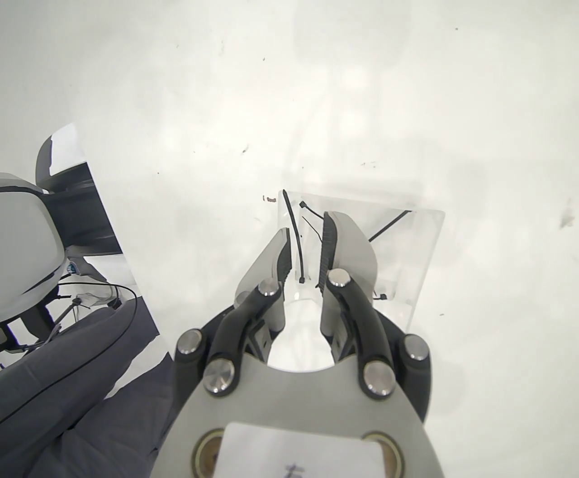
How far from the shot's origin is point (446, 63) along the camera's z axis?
4.57 inches

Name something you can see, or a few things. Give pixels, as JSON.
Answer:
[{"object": "clear tray", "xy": [424, 244]}, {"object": "black zip tie", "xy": [296, 233]}]

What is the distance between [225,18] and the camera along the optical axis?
0.138 meters

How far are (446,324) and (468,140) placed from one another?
0.443 feet

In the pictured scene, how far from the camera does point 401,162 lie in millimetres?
140

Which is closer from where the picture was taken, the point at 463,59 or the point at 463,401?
the point at 463,59

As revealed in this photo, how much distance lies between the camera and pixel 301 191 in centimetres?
16.4

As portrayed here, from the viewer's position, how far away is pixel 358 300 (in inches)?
3.22

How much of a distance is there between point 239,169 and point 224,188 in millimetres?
22

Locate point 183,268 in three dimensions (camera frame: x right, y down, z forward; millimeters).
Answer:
(-110, 38, 226)

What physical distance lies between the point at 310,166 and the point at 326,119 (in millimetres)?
32

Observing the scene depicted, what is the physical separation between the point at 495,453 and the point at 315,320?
0.243m

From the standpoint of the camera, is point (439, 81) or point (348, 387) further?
point (439, 81)

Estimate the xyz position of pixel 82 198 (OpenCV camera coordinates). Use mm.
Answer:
(-622, -100, 620)

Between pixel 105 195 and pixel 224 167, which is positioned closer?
pixel 224 167

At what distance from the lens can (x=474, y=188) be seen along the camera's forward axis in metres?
0.132

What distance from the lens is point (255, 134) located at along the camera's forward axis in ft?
0.524

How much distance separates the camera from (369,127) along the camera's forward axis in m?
0.138
